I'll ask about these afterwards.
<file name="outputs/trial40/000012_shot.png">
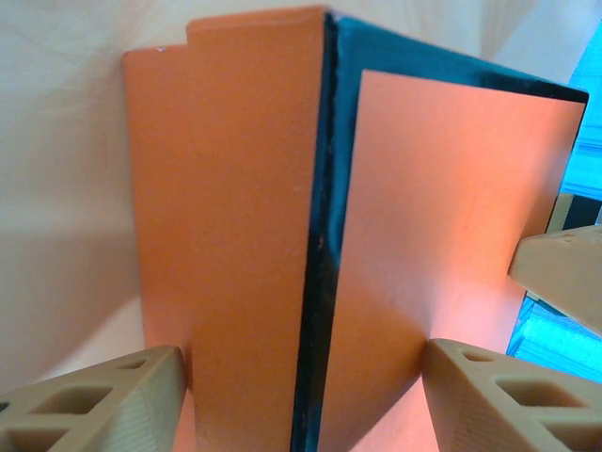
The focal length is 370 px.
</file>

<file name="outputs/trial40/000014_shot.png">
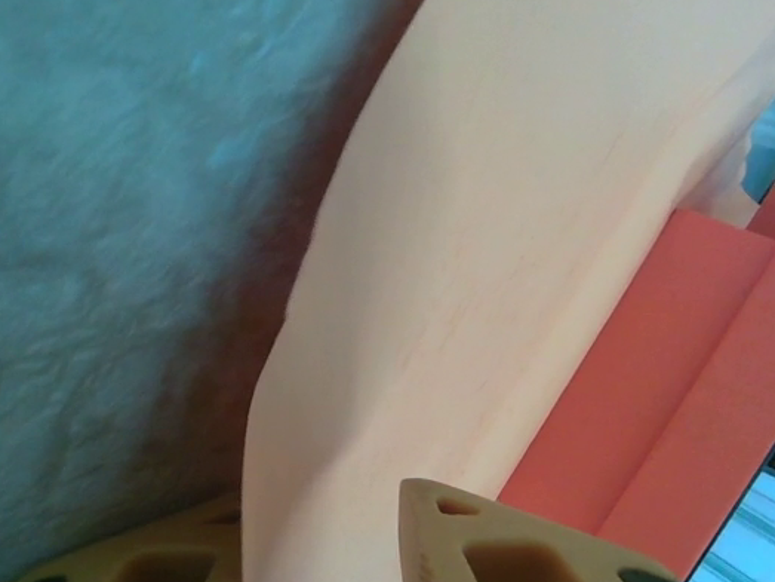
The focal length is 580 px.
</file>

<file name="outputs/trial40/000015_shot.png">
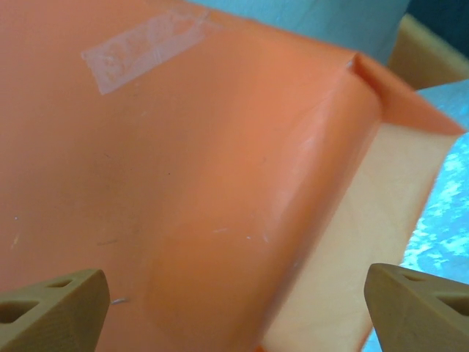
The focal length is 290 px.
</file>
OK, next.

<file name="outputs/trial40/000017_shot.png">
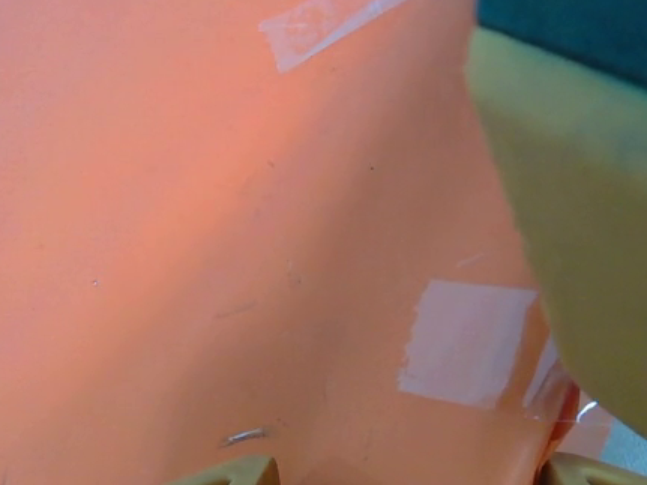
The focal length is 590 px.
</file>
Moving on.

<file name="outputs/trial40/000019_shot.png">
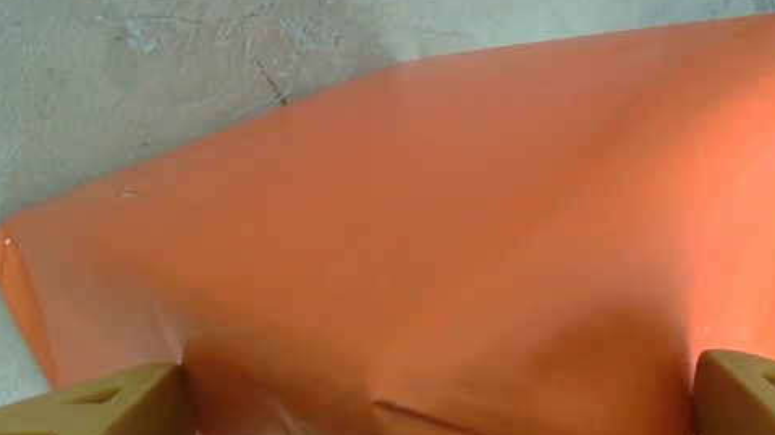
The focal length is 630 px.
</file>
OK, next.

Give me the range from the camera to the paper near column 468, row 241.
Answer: 3.4 inches
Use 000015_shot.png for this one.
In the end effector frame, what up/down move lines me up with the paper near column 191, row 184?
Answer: Up 0.9 inches
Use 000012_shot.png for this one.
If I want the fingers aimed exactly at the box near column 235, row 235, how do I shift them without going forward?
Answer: Left 0.4 inches, up 1.7 inches
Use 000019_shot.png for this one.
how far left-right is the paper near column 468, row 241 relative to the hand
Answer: Right 0.2 inches
